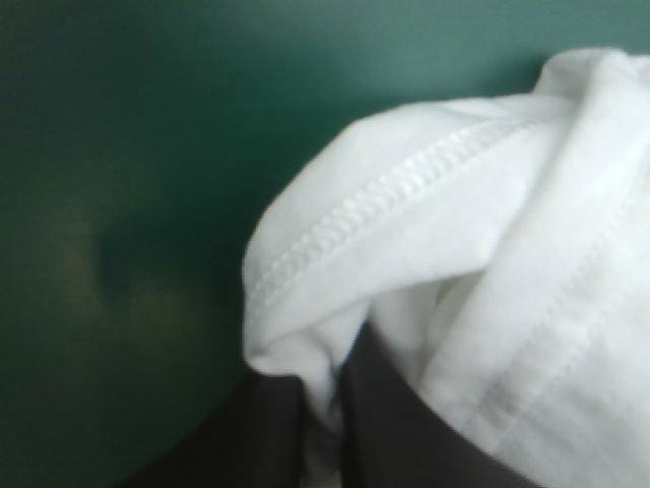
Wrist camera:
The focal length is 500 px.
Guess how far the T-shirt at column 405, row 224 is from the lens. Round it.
8 cm
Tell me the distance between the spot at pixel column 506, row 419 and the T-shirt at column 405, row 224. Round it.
4 cm
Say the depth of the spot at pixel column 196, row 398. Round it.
12 cm
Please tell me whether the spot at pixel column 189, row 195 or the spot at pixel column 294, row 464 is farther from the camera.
the spot at pixel column 189, row 195
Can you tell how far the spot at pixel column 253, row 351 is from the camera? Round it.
8 cm
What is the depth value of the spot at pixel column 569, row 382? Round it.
9 cm
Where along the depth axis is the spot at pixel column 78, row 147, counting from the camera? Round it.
10 cm
